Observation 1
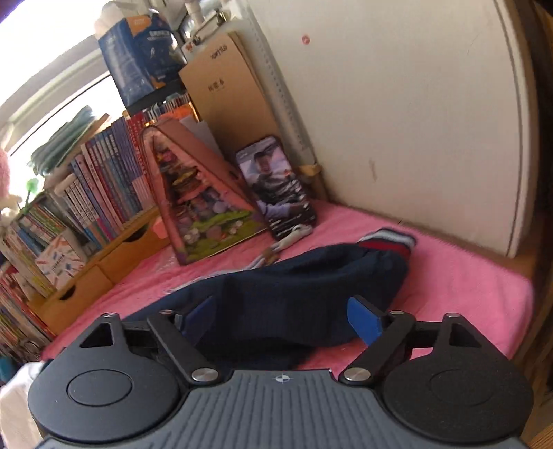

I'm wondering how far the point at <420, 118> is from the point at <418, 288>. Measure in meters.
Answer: 0.167 m
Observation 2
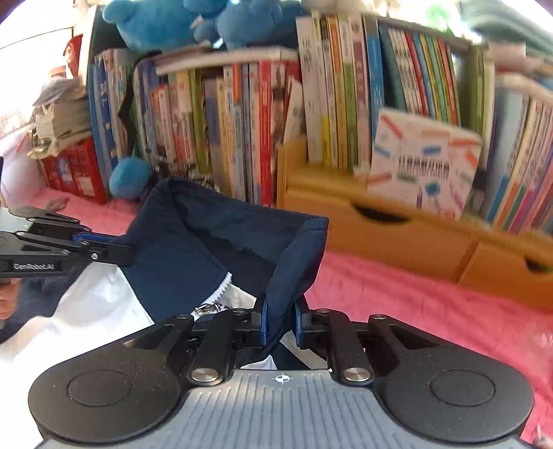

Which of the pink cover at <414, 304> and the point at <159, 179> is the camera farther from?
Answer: the point at <159, 179>
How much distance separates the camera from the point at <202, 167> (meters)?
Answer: 0.366 m
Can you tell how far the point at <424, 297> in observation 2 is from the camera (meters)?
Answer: 0.249 m
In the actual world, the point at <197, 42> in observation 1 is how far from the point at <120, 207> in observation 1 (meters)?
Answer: 0.384 m
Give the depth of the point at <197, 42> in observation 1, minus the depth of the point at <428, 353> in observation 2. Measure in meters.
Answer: 0.275 m
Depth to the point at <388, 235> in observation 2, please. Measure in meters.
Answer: 0.267 m
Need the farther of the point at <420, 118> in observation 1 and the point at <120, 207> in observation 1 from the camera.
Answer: the point at <120, 207> in observation 1
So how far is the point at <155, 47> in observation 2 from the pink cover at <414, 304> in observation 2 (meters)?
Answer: 0.475 m
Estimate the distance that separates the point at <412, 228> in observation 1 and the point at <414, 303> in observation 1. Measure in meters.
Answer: 0.115 m
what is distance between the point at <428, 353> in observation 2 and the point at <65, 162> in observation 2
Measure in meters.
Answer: 0.656 m
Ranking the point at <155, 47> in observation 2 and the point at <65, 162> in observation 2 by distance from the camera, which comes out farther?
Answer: the point at <65, 162> in observation 2
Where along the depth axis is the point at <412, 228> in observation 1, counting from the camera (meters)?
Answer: 0.292 m
